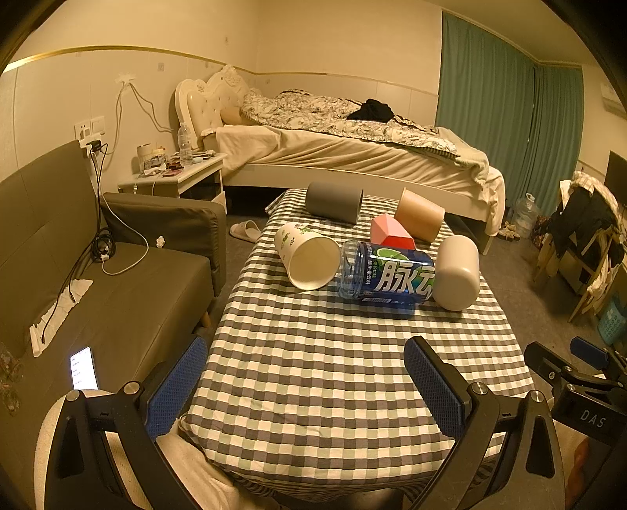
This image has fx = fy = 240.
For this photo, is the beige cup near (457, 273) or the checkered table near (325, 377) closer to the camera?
the checkered table
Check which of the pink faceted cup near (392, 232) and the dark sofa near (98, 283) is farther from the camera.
the dark sofa
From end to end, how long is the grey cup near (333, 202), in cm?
10.2 cm
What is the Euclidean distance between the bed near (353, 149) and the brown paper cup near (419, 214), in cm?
96.7 cm
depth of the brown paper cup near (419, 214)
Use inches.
15.0 in
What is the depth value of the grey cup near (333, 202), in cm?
42.2 cm
